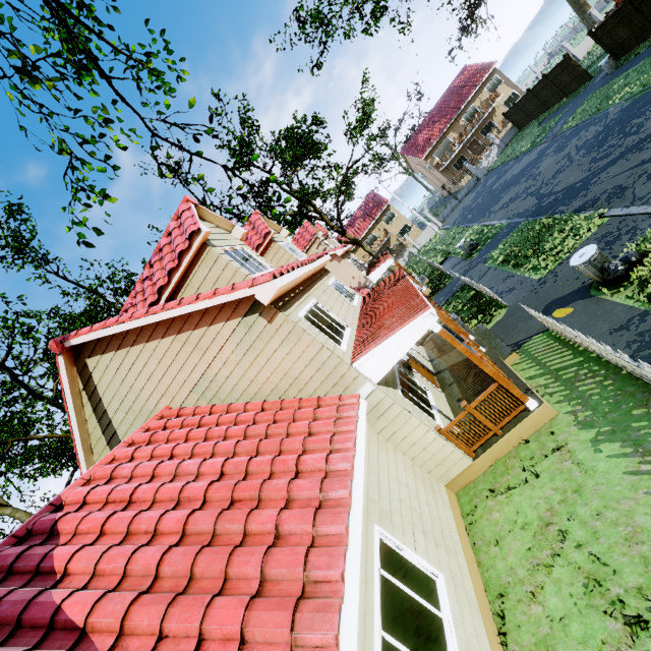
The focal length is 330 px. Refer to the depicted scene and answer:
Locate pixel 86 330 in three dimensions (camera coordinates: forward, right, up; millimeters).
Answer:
(7574, -5550, -107)

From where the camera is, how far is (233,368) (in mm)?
7512

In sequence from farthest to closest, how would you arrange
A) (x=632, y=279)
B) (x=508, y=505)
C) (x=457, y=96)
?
(x=457, y=96) → (x=632, y=279) → (x=508, y=505)

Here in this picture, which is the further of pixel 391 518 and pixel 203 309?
pixel 203 309

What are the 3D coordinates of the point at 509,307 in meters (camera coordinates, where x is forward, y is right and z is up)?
(11.50, 6.49, 0.63)

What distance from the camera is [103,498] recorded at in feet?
16.7

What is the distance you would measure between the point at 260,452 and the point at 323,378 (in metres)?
2.15

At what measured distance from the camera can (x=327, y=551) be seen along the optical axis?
11.8 ft

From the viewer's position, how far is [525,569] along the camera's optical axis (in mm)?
5242

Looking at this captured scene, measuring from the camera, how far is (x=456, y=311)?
15227mm

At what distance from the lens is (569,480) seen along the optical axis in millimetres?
5617

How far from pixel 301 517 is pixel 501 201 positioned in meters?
24.3

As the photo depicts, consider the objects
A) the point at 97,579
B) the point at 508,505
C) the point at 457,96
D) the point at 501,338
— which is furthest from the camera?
the point at 457,96

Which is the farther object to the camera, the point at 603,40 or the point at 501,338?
the point at 603,40

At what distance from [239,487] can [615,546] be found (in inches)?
209

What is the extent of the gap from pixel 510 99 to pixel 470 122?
683cm

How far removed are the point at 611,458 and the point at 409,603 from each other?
399 centimetres

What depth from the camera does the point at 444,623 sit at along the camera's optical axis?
4465 millimetres

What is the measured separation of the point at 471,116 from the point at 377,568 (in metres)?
52.4

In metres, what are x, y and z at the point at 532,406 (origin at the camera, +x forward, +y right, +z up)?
(6.80, 4.32, -1.69)

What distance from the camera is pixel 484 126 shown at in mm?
42750

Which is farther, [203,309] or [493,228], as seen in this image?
[493,228]

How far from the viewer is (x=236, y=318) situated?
714 cm
